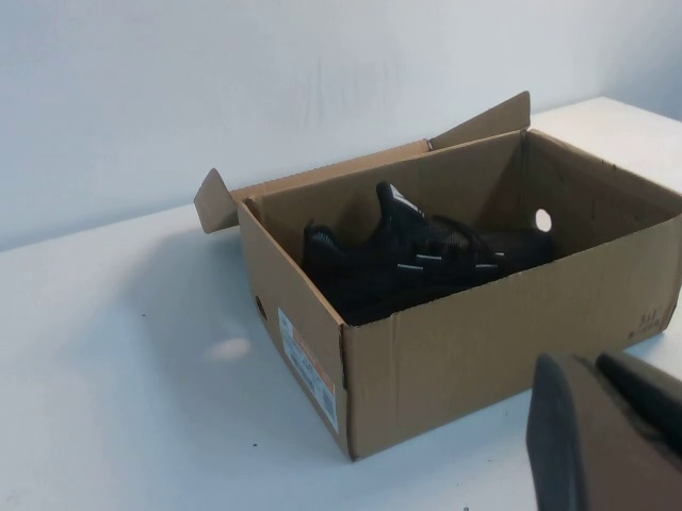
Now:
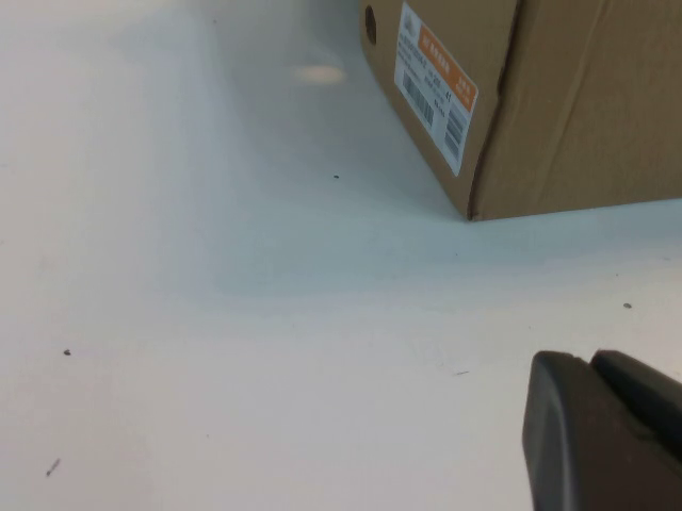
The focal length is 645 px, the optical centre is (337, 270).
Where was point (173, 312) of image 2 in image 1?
out of view
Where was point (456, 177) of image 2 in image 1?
[337, 433]
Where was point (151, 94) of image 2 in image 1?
[107, 402]
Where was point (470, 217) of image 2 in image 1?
[353, 459]
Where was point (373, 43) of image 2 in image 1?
[265, 318]
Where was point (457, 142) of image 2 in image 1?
[331, 411]
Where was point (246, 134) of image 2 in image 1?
[185, 422]
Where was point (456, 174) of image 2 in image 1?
[337, 431]
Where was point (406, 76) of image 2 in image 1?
[291, 353]
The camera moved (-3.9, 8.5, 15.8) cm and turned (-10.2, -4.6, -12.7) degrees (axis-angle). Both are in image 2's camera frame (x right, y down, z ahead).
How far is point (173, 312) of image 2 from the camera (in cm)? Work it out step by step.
Same point in image 1: out of view, so can't triangulate
Depth ≈ 27.9 cm
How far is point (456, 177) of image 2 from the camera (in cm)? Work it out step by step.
Same point in image 1: (337, 433)
Lens distortion: small
Corrected for the turn = (337, 433) rotated by (10.2, 4.6, 12.7) degrees = (365, 318)
Parallax in y = 318 - 177 = 141 px
Pixels from centre = 318 - 270 = 48 px
Depth = (focal length · move down - pixels from centre · move ahead) / parallax = (645 · 8.5 - 48 · 15.8) / 141 = (5482.5 - 758.4) / 141 = 4724.1 / 141 = 33.5 cm
